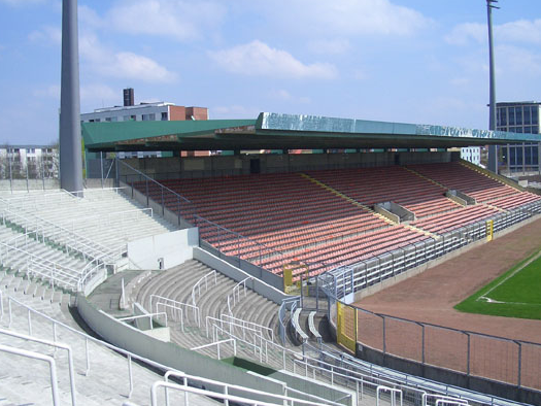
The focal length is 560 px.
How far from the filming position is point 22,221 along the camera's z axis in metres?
17.0

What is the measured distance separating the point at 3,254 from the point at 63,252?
2.00 metres

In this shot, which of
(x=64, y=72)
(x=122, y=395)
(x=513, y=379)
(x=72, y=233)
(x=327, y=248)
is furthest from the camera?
(x=327, y=248)

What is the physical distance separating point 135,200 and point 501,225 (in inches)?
931

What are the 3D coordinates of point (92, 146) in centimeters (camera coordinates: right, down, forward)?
(-737, -232, 2327)

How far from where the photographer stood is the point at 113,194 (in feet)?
74.7

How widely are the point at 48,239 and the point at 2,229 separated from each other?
4.44 ft

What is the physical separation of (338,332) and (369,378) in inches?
125

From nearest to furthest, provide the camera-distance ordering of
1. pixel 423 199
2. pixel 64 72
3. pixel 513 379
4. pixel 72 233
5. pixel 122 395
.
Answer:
1. pixel 122 395
2. pixel 513 379
3. pixel 72 233
4. pixel 64 72
5. pixel 423 199

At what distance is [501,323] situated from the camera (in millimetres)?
16208

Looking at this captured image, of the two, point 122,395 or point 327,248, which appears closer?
point 122,395

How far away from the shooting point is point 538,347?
13.1 m

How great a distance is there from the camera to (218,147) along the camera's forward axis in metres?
27.7

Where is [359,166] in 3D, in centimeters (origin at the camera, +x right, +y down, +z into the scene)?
(637, -262, 4028)

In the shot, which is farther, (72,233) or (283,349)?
(72,233)

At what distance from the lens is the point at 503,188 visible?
48.9 meters

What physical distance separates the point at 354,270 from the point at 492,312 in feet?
17.4

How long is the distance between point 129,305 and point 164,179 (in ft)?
42.9

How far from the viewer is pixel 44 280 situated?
43.3 ft

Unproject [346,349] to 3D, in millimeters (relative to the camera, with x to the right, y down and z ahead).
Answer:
(2007, 3865, 14664)

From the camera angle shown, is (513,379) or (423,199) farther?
(423,199)

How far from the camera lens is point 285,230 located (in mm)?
24431

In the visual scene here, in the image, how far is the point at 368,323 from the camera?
53.4ft
